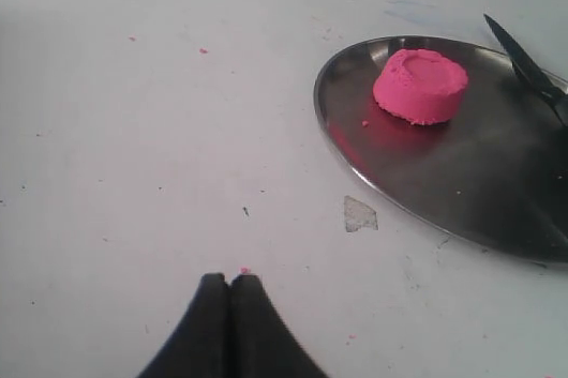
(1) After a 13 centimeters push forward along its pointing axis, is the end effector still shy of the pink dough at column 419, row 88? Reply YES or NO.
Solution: YES
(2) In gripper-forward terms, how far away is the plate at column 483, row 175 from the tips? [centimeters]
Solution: Around 25.2 centimeters
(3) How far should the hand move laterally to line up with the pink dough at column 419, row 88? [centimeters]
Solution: Right 14.4 centimeters
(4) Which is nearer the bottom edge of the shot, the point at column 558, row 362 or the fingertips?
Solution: The point at column 558, row 362
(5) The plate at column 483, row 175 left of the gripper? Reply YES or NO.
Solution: NO
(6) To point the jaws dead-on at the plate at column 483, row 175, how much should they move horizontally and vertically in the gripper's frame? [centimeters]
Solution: Right 18.3 centimeters, down 6.2 centimeters
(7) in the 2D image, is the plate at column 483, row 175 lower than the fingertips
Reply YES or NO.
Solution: NO
